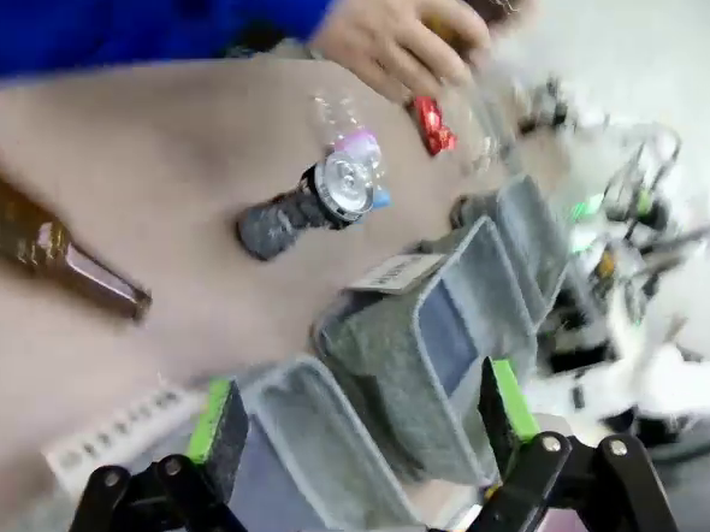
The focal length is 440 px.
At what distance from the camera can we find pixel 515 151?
67.22 inches

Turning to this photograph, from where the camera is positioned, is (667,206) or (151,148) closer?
(151,148)

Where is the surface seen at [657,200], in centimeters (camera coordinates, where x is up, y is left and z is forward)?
(13.2, -61.4, 73.0)

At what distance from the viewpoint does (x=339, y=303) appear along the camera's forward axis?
1.534 feet

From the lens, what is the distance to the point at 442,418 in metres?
0.372

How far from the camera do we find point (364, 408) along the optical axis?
42.8 cm

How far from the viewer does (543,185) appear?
1783 millimetres

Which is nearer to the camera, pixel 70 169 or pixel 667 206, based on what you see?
pixel 70 169

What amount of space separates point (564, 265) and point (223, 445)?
86.0cm

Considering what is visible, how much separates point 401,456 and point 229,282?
0.261 m

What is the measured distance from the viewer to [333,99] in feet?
1.961

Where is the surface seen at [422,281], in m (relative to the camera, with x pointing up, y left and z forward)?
(-0.015, -0.068, 0.436)

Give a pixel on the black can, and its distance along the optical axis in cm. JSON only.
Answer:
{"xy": [302, 206], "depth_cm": 35.1}

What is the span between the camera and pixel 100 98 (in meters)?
0.337

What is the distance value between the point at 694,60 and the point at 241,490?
332.9 cm

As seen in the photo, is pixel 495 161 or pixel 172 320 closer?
pixel 172 320

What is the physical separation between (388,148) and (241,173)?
29.0 centimetres

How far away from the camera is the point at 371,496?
362 millimetres
